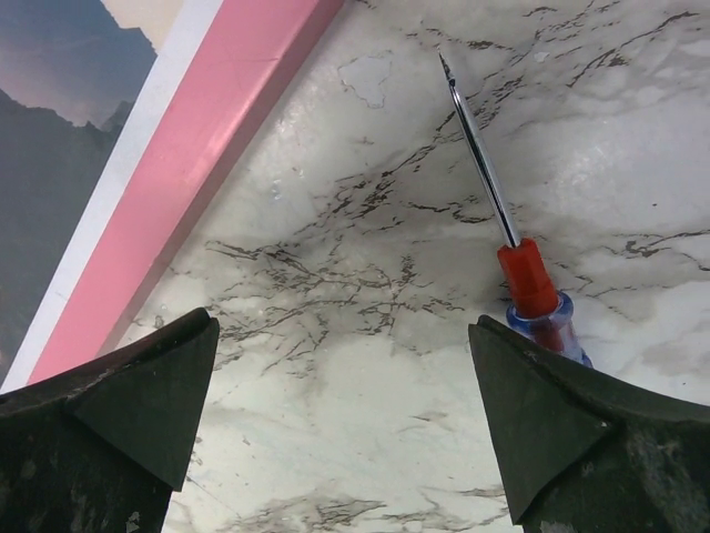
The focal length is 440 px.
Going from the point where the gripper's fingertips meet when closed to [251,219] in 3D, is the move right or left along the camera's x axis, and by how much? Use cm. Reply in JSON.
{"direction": "left", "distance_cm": 3.3}

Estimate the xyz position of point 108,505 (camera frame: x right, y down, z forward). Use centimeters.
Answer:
(-5.1, 4.8, 8.7)

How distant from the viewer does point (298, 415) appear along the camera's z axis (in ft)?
0.655

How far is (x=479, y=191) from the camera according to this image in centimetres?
13.6

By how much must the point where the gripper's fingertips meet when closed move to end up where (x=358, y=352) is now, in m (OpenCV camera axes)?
(0.006, 0.014, 0.026)

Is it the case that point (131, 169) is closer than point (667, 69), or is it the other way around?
point (667, 69)

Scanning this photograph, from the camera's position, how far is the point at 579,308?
14.8 centimetres

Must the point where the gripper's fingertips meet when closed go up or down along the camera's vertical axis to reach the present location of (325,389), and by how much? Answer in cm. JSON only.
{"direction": "down", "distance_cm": 3.2}

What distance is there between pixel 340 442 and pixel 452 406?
0.058 m

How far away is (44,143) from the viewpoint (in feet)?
0.481

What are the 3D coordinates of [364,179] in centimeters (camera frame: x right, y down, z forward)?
(0.2, -2.9, 14.2)

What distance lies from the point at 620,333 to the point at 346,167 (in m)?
0.110

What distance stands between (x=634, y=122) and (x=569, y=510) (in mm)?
101

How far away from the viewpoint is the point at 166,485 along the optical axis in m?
0.112

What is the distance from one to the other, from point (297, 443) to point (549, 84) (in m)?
0.181

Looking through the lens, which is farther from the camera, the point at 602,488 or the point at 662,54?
the point at 662,54

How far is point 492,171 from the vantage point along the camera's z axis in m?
0.133

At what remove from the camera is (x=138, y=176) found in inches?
5.34

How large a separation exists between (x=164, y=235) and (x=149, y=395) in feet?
0.196

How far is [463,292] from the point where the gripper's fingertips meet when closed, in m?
0.045

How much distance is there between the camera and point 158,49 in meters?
0.127

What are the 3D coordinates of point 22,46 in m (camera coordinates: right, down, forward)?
(-0.104, -0.069, 0.133)

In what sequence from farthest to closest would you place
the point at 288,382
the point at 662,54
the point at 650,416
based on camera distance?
the point at 288,382
the point at 662,54
the point at 650,416

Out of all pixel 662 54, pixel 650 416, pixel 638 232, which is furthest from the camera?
pixel 638 232

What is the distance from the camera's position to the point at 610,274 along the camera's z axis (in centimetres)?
14.0

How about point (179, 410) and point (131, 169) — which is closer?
point (179, 410)
